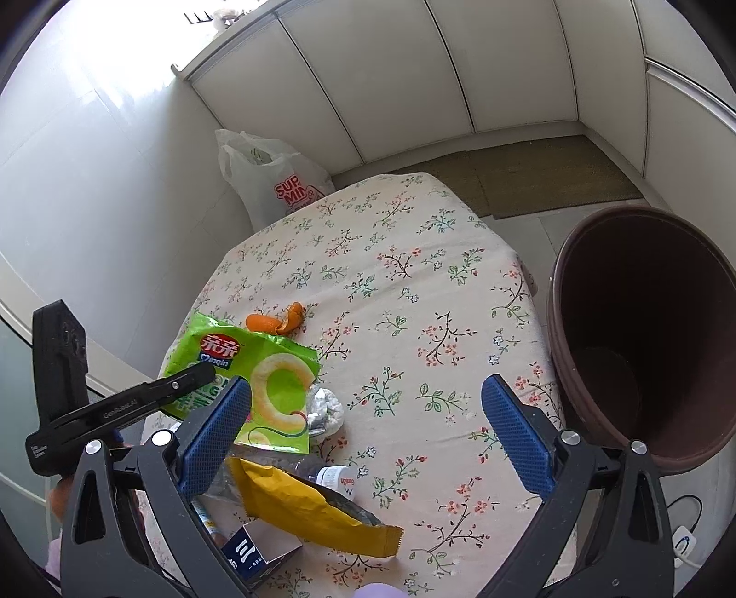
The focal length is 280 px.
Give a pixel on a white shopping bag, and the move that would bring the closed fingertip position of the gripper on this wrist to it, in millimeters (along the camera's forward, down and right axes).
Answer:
[276, 183], offset (669, -399, -284)

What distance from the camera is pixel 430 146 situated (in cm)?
86.1

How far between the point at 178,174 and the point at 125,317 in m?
0.449

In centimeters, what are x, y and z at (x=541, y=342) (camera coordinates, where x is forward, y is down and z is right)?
(20.9, 3.6, 14.9)

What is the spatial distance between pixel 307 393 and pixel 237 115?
99.0cm

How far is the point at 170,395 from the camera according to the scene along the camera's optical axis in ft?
0.514

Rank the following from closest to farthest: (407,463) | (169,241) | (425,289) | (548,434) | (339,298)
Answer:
(548,434) → (407,463) → (425,289) → (339,298) → (169,241)

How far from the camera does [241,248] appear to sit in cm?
56.0

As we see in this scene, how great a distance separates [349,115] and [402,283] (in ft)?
2.466

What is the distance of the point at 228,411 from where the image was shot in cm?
8.7

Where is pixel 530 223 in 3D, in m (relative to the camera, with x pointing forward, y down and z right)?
(0.596, -0.188, 0.397)

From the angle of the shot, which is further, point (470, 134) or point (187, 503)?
point (470, 134)

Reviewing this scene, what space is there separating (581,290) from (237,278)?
1.755 ft

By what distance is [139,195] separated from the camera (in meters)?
0.529

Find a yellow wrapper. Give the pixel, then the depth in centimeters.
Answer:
(312,511), 14.8 centimeters

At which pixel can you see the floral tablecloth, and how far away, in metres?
[414, 299], 0.291 metres

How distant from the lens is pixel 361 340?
289 millimetres

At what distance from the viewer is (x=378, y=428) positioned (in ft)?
0.744

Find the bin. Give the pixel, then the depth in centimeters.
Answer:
(557, 323), 17.8 centimeters

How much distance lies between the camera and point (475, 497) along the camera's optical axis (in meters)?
0.160

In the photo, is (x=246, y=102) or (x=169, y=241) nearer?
(x=169, y=241)
